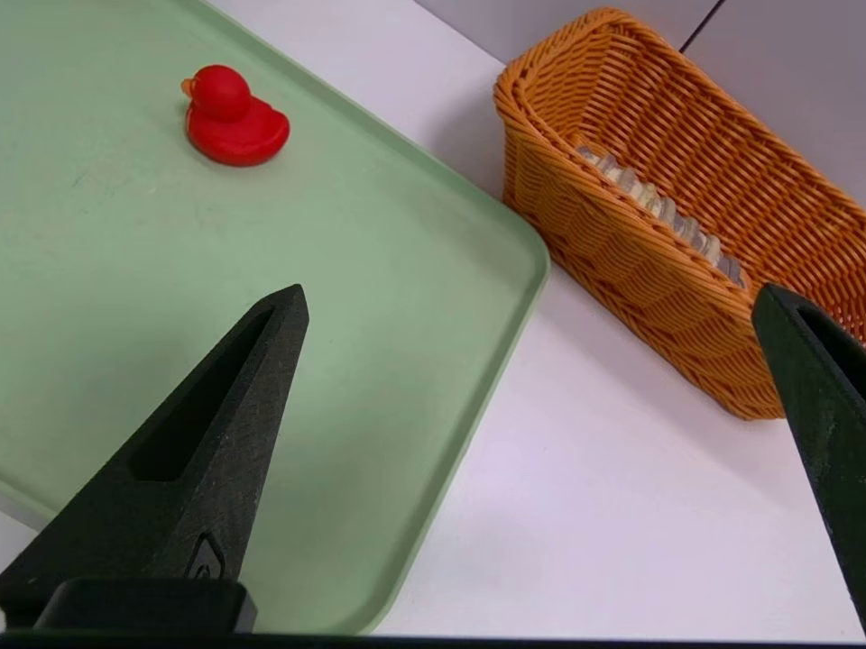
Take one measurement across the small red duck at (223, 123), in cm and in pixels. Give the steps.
Physical size ~ 3.8 cm
Opposite edges: (200, 150), (251, 93)
Size in pixels = sqrt((251 - 200)**2 + (150 - 93)**2) = 76 px
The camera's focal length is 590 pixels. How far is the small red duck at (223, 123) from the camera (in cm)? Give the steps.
Distance = focal length * physical size / size in pixels = 590 * 3.8 / 76 = 29.5 cm
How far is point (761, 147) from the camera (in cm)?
41.5
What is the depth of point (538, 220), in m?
0.364
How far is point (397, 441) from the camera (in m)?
0.272
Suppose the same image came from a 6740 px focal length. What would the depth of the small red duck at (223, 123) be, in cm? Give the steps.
Distance = focal length * physical size / size in pixels = 6740 * 3.8 / 76 = 337.0 cm
